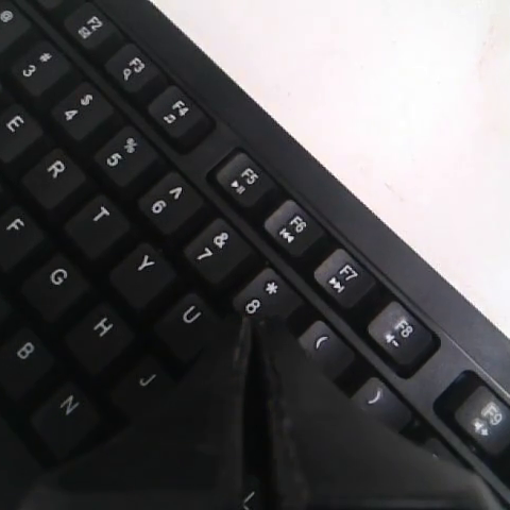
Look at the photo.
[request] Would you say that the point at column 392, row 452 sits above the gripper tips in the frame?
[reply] No.
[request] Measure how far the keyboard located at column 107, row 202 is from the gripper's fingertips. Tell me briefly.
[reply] Something like 64 mm.
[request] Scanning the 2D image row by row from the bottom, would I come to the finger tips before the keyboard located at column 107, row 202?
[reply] Yes.
